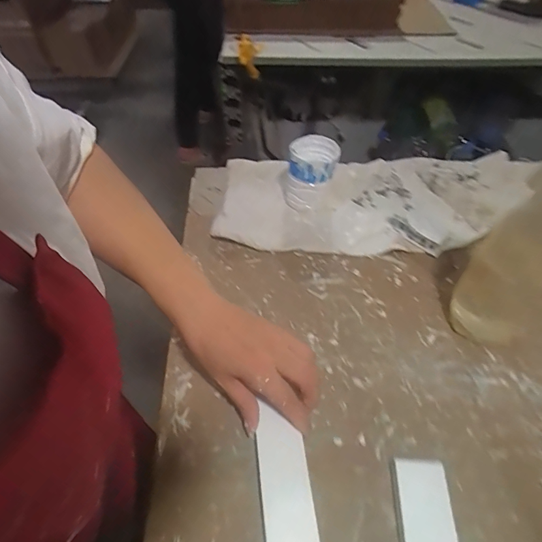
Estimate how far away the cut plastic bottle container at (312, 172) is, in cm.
55.4
